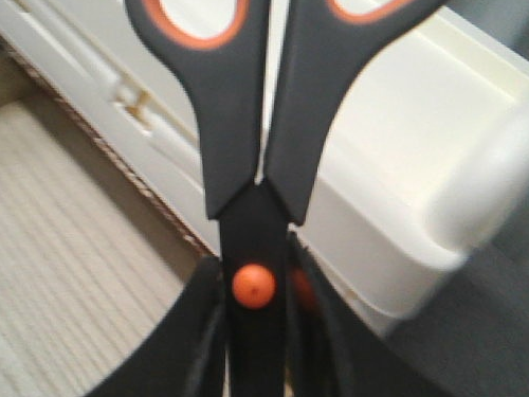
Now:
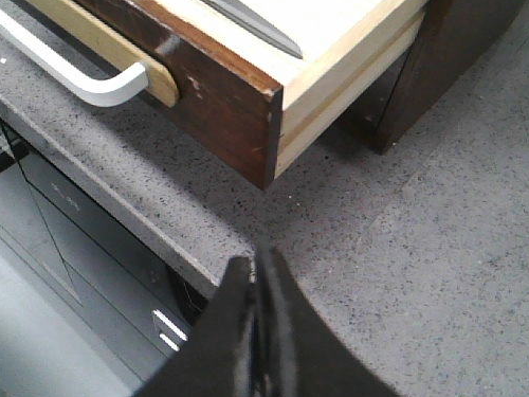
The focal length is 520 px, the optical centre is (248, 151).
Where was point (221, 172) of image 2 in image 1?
out of view
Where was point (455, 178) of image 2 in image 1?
out of view
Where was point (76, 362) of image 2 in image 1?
out of view
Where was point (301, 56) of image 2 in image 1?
out of view
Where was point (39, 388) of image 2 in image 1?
out of view
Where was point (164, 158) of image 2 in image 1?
out of view
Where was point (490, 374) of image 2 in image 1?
out of view
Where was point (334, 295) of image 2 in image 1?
out of view
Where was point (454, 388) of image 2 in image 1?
out of view
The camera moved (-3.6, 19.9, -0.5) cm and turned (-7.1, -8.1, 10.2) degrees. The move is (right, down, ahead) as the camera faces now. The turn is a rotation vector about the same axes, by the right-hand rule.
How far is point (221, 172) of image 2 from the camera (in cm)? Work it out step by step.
Same point in image 1: out of view, so can't triangulate
Depth ~ 40.8 cm
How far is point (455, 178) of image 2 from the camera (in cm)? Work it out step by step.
Same point in image 1: out of view, so can't triangulate
Depth ~ 42.2 cm
